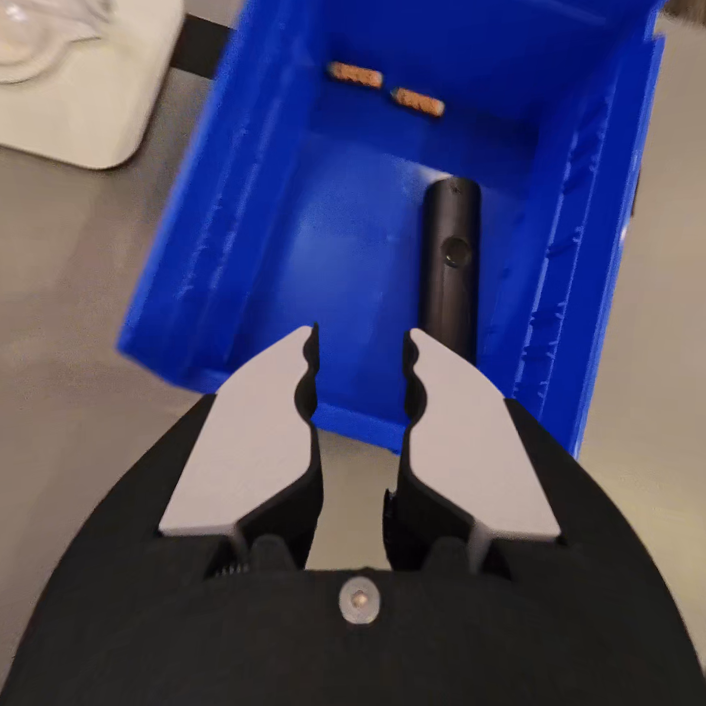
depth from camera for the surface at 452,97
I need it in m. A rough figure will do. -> about 0.28 metres
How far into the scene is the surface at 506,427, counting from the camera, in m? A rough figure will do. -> about 0.08 metres
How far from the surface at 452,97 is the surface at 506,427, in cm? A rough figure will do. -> about 31 centimetres
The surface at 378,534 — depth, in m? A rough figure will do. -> about 0.25 metres
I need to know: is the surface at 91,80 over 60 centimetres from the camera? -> no
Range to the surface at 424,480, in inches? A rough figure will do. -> about 3 inches
